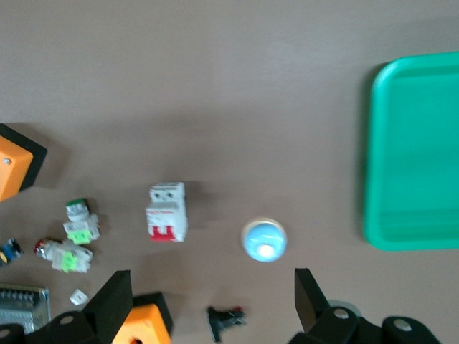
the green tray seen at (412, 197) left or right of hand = right
